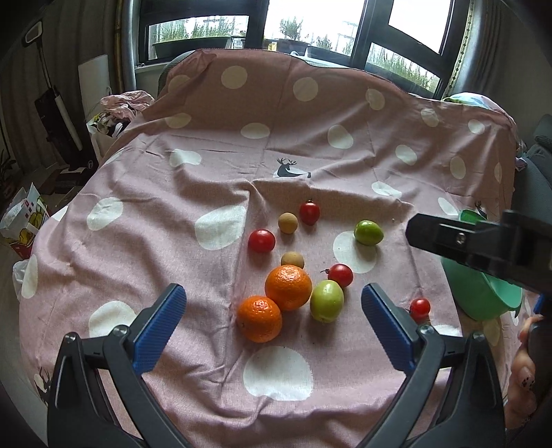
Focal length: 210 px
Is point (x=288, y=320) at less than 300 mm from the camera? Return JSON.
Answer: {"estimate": true}
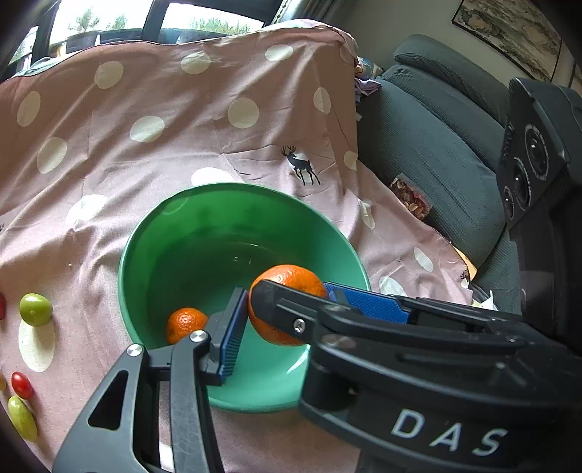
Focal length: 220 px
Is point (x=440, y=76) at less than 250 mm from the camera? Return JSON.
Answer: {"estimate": false}
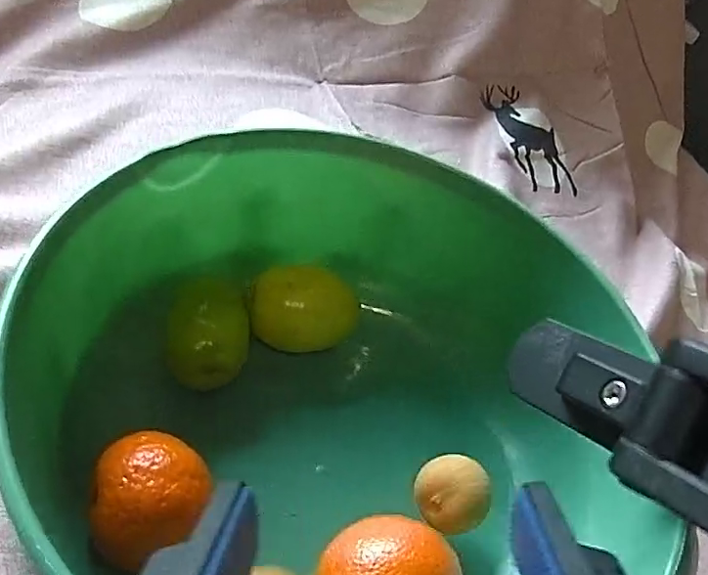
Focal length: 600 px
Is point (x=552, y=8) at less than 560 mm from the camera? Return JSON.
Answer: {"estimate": true}
